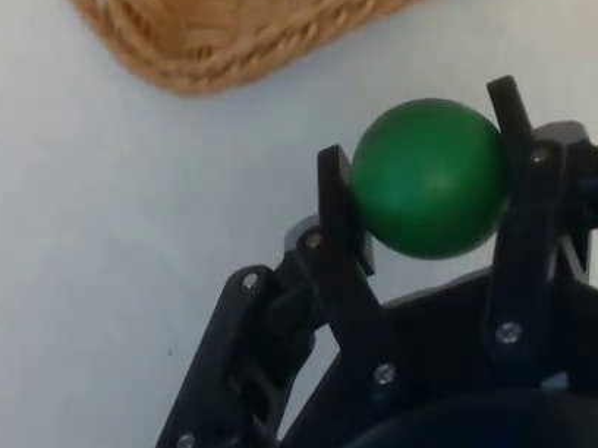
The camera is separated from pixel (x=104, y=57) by 16 inches.
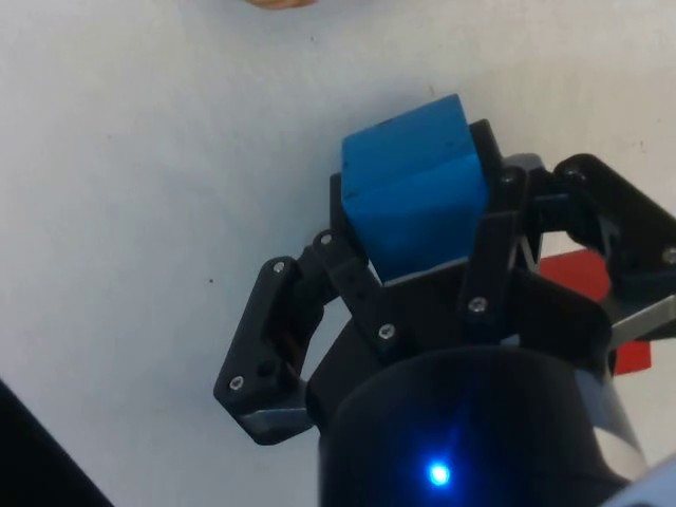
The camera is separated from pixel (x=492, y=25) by 11 inches.
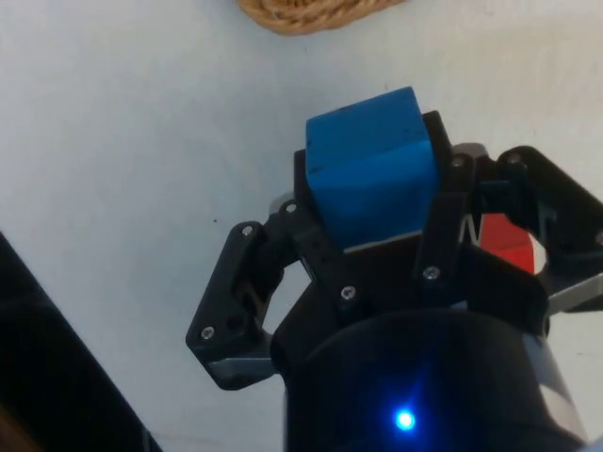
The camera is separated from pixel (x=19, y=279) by 55 inches.
